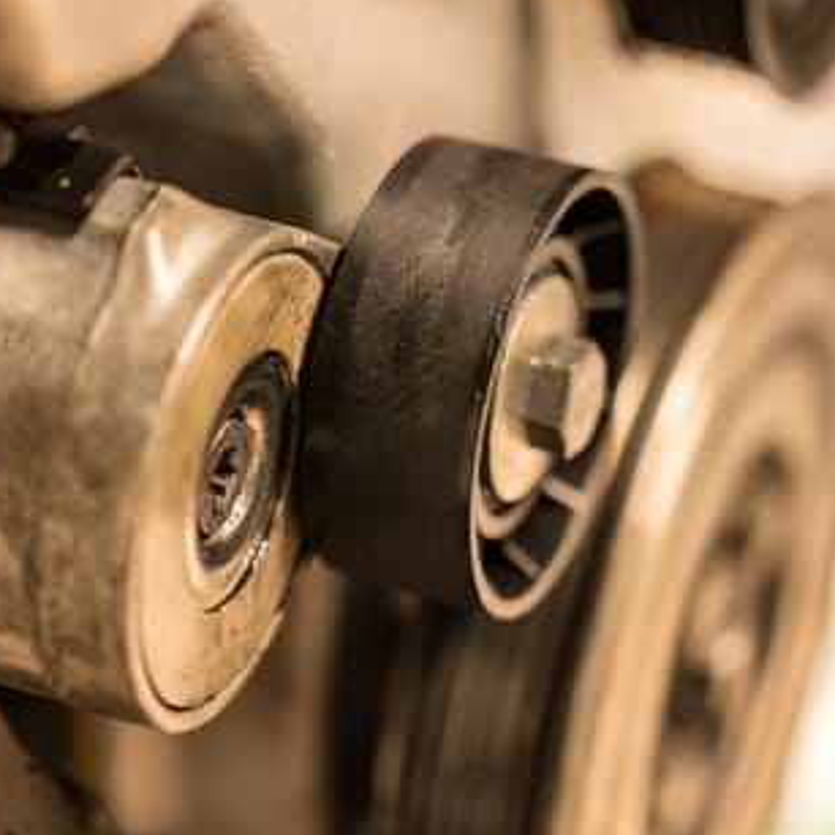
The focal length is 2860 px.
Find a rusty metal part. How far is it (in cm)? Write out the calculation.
Location: (80, 444)
Edge pixels: (53, 694), (112, 183)
Size in pixels = √((112 − 53)² + (694 − 183)²) = 514 px
True size ≈ 7.2 cm
Distance = focal length × true size ÷ size in pixels = 2860 × 7.2 ÷ 514 = 40.1 cm
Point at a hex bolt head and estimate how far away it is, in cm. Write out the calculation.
Location: (561, 395)
Edge pixels: (556, 452), (569, 338)
Size in pixels = √((569 − 556)² + (452 − 338)²) = 115 px
True size ≈ 1.8 cm
Distance = focal length × true size ÷ size in pixels = 2860 × 1.8 ÷ 115 = 44.8 cm
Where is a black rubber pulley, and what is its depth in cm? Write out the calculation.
Location: (469, 373)
Edge pixels: (425, 591), (512, 156)
Size in pixels = √((512 − 425)² + (591 − 156)²) = 444 px
True size ≈ 6.9 cm
Distance = focal length × true size ÷ size in pixels = 2860 × 6.9 ÷ 444 = 44.4 cm
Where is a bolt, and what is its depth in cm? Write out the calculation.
Location: (227, 477)
Edge pixels: (213, 539), (237, 414)
Size in pixels = √((237 − 213)² + (539 − 414)²) = 127 px
True size ≈ 1.9 cm
Distance = focal length × true size ÷ size in pixels = 2860 × 1.9 ÷ 127 = 42.8 cm
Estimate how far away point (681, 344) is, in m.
0.53
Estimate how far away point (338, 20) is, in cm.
47.1
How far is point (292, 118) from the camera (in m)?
0.47
